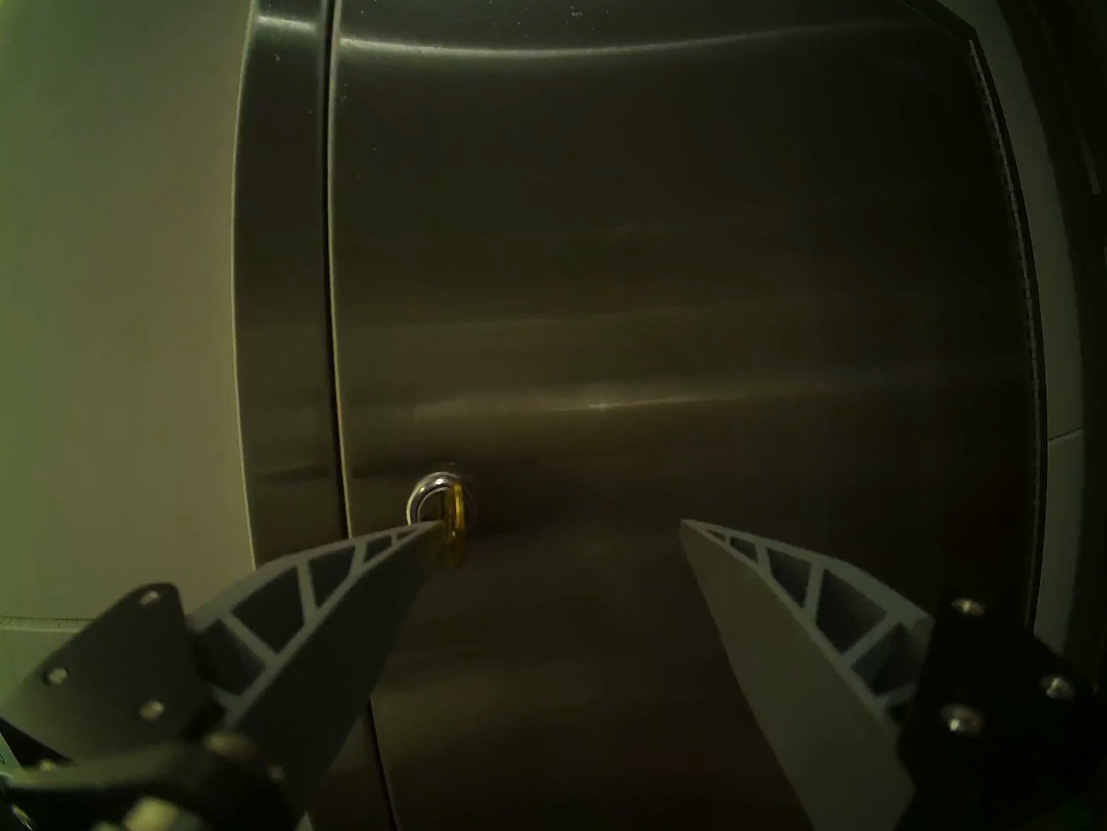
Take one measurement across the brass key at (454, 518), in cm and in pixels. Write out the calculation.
Actual span ≈ 2.5 cm
Edges: (453, 483), (456, 568)
Span in pixels = √((456 - 453)² + (568 - 483)²) = 85 px
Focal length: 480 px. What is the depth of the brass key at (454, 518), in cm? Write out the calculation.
Depth = focal length × actual span / span in pixels = 480 × 2.5 / 85 = 14.1 cm
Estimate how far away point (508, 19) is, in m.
0.148
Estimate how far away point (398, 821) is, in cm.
13.3
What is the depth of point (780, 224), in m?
0.184
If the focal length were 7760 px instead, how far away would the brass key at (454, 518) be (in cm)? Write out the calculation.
Depth = focal length × actual span / span in pixels = 7760 × 2.5 / 85 = 228.2 cm
